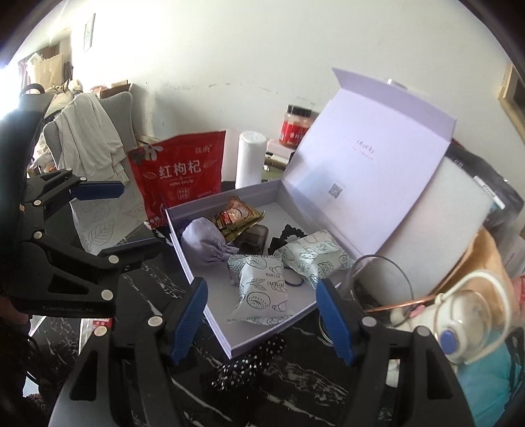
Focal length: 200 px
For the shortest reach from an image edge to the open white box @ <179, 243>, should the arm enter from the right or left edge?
Left
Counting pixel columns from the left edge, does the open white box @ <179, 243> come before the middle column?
Yes
